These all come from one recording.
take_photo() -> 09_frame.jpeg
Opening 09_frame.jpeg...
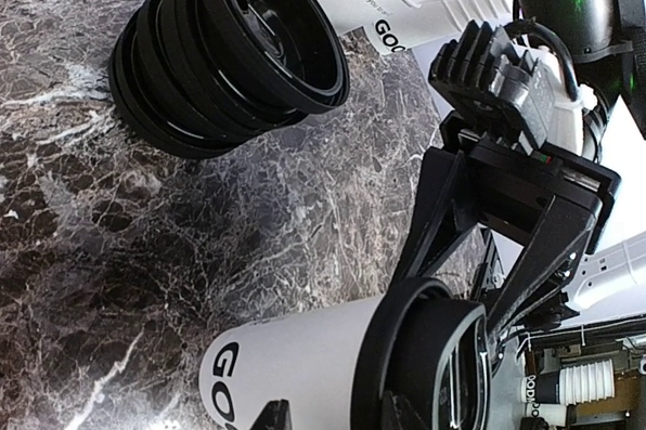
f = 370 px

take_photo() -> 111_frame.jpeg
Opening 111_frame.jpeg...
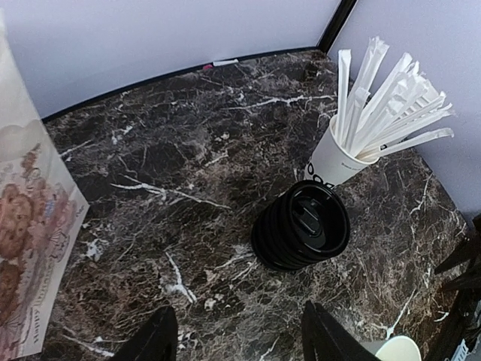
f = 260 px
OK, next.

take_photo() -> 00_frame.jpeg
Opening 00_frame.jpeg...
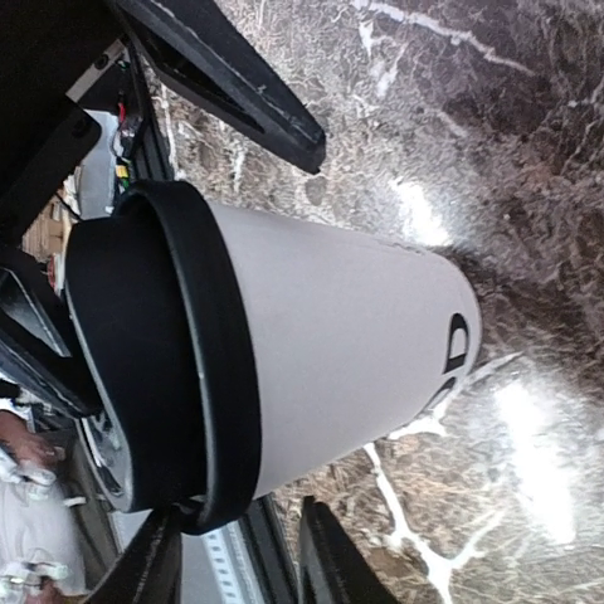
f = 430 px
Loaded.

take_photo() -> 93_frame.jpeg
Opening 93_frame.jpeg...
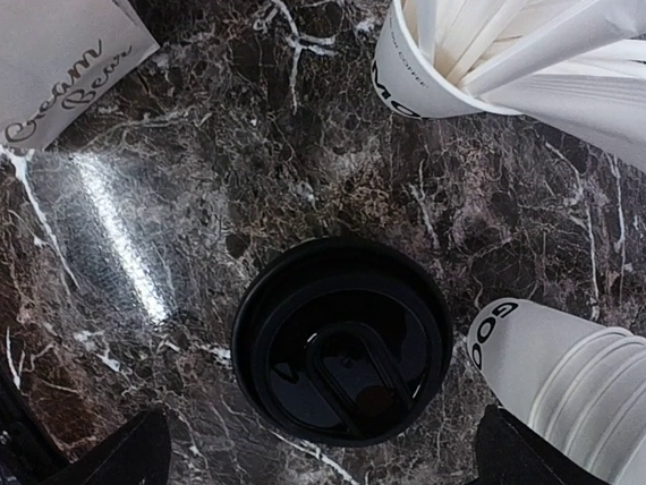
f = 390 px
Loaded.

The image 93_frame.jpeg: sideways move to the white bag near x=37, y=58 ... left: 13.6 cm
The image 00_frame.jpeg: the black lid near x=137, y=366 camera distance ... 6.7 cm
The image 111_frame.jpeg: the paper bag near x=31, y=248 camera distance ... 18.1 cm
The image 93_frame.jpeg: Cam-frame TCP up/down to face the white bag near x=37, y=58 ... up
